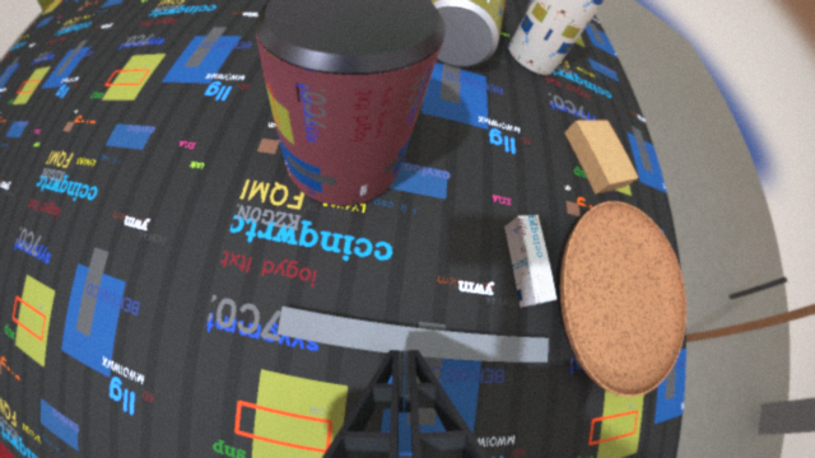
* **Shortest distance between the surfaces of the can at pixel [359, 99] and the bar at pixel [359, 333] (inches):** 2.5 in
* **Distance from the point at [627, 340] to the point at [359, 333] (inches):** 7.6 in
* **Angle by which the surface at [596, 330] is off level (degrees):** 0 deg
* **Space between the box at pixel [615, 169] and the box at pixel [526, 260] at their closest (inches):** 3.3 in
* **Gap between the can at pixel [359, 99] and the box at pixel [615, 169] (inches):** 6.0 in
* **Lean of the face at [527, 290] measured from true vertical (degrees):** 1 deg
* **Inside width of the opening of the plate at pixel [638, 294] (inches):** 5.6 in
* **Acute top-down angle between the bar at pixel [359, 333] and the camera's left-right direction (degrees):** 7 deg
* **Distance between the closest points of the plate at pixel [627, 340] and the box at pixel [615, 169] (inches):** 0.6 in
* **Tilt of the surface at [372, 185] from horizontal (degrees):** 90 deg
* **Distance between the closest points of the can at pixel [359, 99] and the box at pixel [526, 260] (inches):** 3.0 in
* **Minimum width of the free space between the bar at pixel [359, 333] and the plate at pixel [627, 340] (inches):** 0.5 in
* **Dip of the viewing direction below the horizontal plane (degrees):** 67 deg
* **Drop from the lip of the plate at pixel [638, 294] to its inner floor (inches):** 0.6 in
